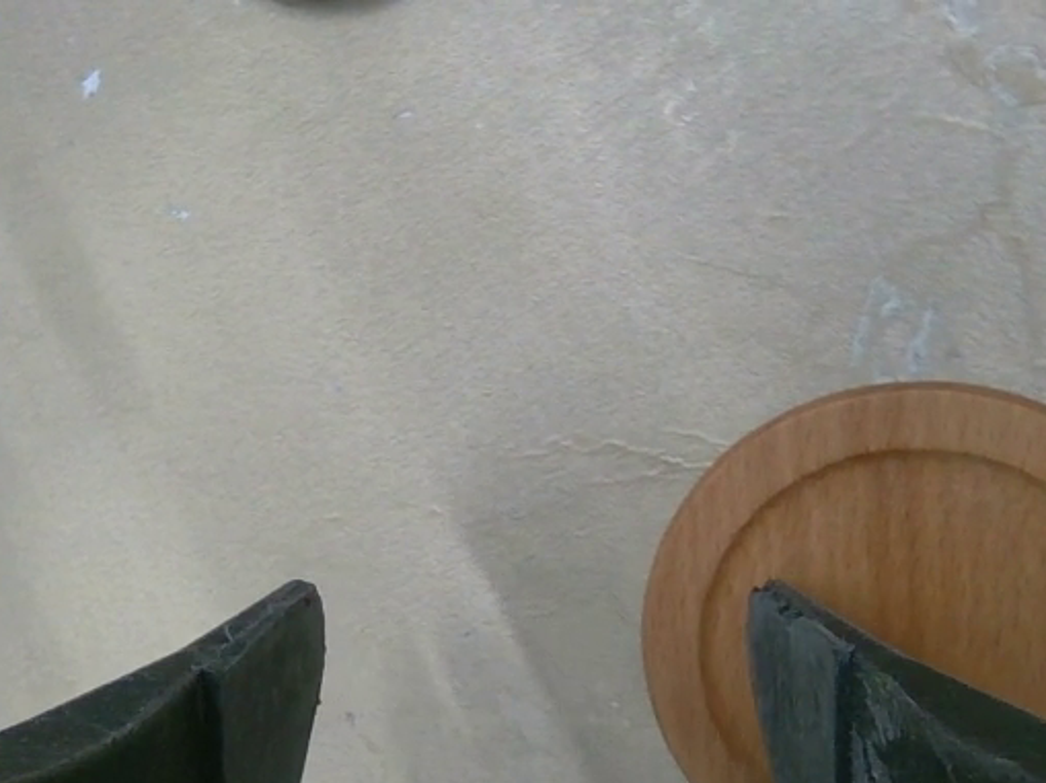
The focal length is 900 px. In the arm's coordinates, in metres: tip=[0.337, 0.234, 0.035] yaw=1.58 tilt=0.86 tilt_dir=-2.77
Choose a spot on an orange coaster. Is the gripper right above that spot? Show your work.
Orange coaster: pixel (929, 502)
Going straight down, the gripper lands at: (582, 575)
Offset right in the picture ≈ 0.060 m
Offset up in the picture ≈ 0.017 m
Picture right, in the arm's axes = (cos(yaw), sin(yaw)) = (cos(1.58), sin(1.58)) = (-0.009, 1.000)
Picture up, in the arm's axes = (-sin(yaw), cos(yaw)) = (-1.000, -0.009)
Move = offset right * picture right + offset up * picture up = 0.060 * (-0.009, 1.000) + 0.017 * (-1.000, -0.009) = (-0.018, 0.060) m
Goal = tip + move = (0.337, 0.234) + (-0.018, 0.060) = (0.319, 0.294) m
Distance to move = sqrt((-0.018)^2 + 0.060^2) = 0.063 m
Lined up (within 0.02 m)? 0.063 >= 0.02, so no
